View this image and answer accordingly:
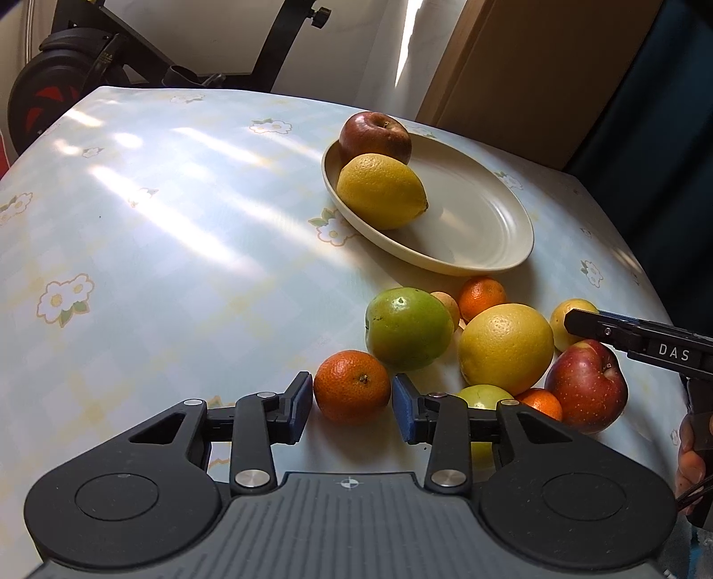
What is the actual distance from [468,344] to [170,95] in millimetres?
443

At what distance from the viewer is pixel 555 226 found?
36.1cm

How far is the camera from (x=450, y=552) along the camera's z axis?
42 millimetres

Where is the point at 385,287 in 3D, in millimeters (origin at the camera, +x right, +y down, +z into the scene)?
(23, -10, 227)

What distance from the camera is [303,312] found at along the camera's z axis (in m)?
0.199

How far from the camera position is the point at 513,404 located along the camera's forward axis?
9.2 cm

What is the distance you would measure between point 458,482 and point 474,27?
0.523m

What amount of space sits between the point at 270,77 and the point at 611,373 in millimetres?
803

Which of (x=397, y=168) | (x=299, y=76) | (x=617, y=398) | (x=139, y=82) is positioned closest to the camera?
(x=617, y=398)

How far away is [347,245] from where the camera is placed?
0.240m

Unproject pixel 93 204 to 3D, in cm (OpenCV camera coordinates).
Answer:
(-20.6, -7.8, 19.9)

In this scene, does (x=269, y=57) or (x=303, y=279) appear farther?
(x=269, y=57)

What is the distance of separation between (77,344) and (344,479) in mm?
177

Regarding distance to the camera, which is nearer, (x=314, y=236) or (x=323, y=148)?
(x=314, y=236)

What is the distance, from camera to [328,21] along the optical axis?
0.715 metres

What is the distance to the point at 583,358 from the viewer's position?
0.173 meters

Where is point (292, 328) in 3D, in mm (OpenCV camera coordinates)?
(-35, 15, 191)

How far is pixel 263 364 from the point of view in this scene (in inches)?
6.84

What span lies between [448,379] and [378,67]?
0.881m

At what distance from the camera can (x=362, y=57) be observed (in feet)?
2.724

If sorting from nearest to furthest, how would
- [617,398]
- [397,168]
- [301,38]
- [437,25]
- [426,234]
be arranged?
[617,398] < [397,168] < [426,234] < [437,25] < [301,38]

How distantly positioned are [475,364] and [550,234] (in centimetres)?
26.5

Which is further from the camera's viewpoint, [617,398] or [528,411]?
[617,398]
